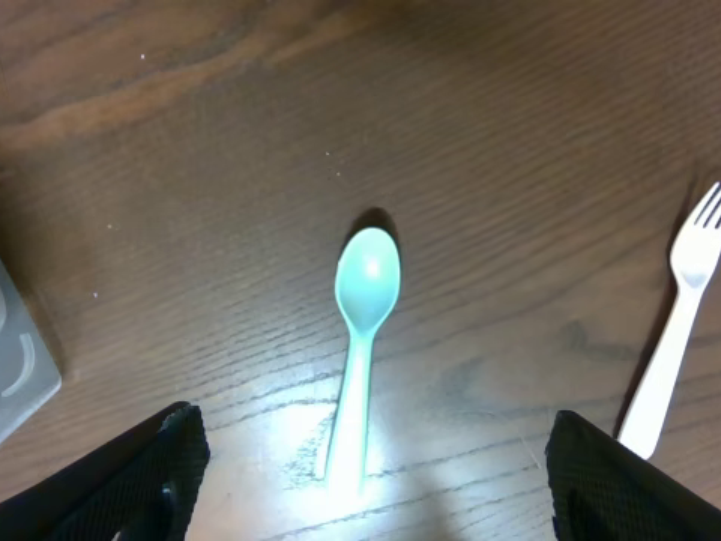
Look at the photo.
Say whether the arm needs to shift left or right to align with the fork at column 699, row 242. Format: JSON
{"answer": "right"}
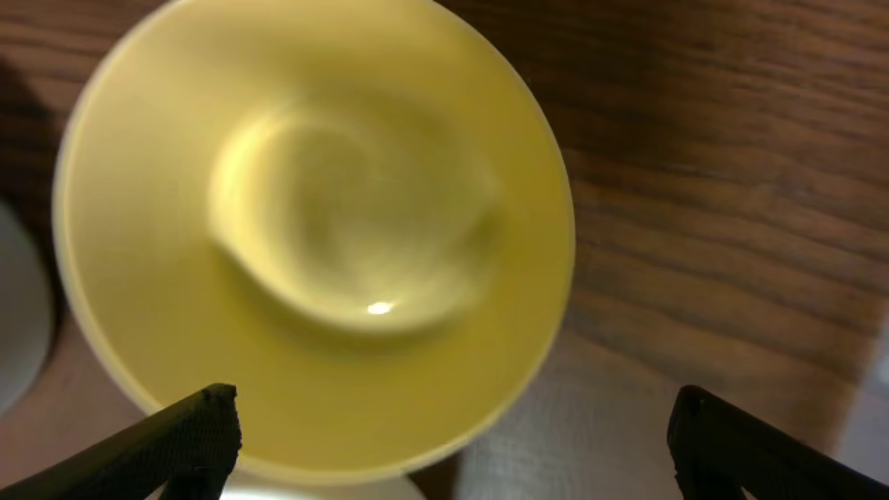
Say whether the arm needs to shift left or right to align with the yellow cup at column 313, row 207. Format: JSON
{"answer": "left"}
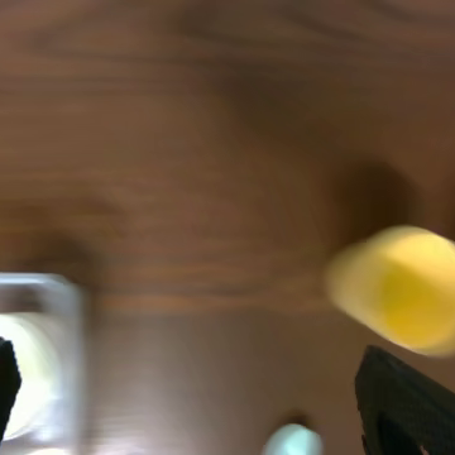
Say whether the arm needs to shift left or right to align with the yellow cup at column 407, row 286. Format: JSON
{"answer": "right"}
